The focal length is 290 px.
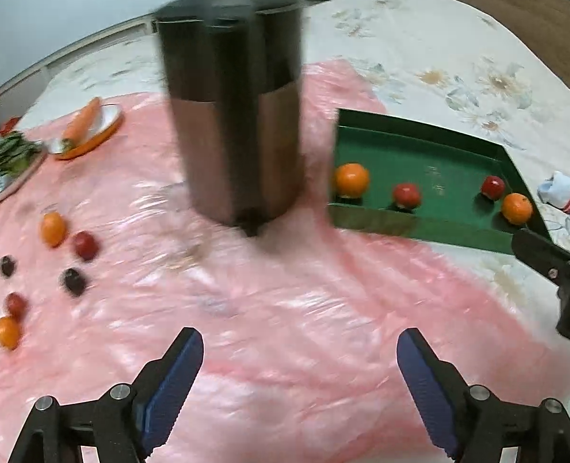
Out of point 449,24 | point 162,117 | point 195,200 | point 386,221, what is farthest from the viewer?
point 449,24

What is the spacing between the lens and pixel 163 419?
0.223 feet

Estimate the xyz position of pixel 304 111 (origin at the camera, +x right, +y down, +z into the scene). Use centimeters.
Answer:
(2.8, -18.4, 42.3)

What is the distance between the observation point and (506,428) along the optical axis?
4.8 centimetres

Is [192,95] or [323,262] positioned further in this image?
[323,262]

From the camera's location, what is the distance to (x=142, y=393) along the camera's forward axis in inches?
2.68

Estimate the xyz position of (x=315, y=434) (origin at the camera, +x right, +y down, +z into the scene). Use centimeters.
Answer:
(2.0, 14.0, 16.6)

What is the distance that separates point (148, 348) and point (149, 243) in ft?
0.392

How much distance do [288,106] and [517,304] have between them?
0.992 feet

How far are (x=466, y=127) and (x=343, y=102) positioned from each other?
245 mm

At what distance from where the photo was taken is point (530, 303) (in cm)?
22.8

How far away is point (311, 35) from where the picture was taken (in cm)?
80.6

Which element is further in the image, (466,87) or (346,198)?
(466,87)

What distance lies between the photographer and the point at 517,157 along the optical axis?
40.8cm

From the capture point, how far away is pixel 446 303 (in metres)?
0.226

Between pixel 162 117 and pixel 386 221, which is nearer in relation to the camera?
pixel 386 221

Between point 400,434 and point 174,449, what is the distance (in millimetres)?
163

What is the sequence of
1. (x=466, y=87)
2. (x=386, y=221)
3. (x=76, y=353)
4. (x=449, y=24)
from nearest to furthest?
(x=76, y=353)
(x=386, y=221)
(x=466, y=87)
(x=449, y=24)

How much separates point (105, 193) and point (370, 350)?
37.1 cm

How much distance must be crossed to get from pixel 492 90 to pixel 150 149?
29.48 inches

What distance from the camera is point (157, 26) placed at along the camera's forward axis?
0.555 feet

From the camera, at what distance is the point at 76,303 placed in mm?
239

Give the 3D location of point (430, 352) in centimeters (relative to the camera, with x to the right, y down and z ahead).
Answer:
(5.0, 4.1, 8.6)
